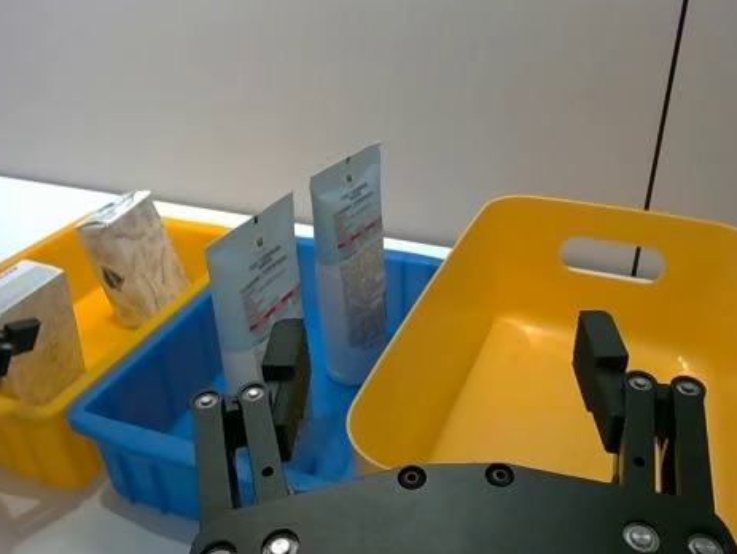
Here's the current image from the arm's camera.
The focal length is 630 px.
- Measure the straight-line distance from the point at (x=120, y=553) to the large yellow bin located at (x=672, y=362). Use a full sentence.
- The large yellow bin located at (x=672, y=362) lies at a distance from the point at (x=120, y=553) of about 41.5 cm.
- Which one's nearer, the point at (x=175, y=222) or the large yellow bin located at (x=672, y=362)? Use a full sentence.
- From the camera's viewpoint, the closer of the point at (x=175, y=222) and the large yellow bin located at (x=672, y=362) is the large yellow bin located at (x=672, y=362).
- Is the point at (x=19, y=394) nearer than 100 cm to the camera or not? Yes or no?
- yes
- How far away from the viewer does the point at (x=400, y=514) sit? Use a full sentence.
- The distance between the lens and the point at (x=400, y=514) is 11.7 cm.
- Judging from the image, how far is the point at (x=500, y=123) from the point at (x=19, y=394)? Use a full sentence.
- Between the point at (x=500, y=123) and the point at (x=19, y=394), the distance is 45.1 cm.
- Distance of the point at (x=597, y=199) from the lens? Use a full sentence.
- Measured from the camera, the point at (x=597, y=199) is 59.7 cm away.
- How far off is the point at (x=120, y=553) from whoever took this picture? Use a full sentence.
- The z-distance from the camera to the point at (x=120, y=553) is 37.9 cm.
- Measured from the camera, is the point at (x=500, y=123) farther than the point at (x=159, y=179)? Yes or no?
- no
